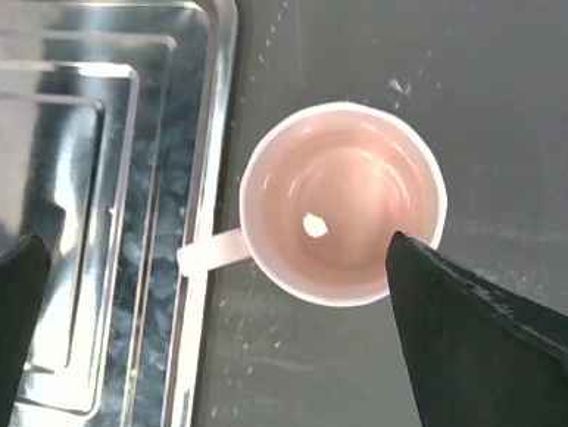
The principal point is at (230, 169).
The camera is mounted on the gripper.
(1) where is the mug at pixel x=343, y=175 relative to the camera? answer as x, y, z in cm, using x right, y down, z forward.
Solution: (6.5, 0.3, 33.1)
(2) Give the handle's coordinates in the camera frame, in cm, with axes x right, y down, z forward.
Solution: (-1.0, 3.9, 26.8)
